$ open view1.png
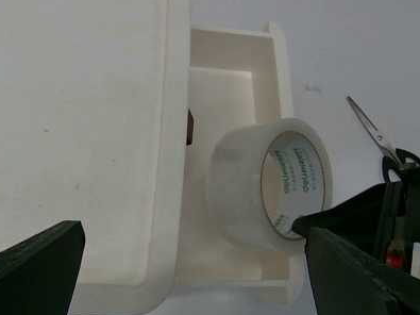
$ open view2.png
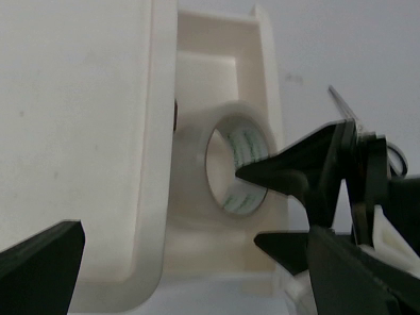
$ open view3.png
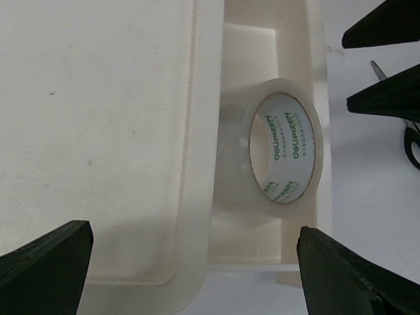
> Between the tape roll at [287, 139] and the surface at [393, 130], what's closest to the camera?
the tape roll at [287, 139]
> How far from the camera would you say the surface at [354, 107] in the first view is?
approx. 583 mm
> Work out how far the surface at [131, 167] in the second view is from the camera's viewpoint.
approx. 238 mm
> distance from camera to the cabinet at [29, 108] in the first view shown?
approx. 255 mm
